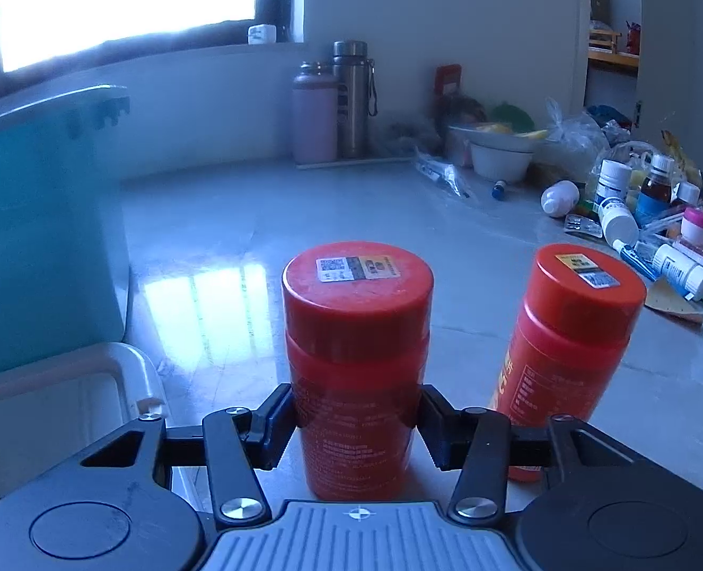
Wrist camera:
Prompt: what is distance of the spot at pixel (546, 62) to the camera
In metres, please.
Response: That's 0.875m.

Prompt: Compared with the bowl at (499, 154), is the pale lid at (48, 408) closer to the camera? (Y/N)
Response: Y

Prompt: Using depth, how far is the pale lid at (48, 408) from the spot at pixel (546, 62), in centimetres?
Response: Just about 120.8cm.

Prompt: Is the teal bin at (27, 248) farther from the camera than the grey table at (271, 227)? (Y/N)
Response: N

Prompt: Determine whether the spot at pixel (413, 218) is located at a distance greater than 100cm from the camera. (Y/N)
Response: N

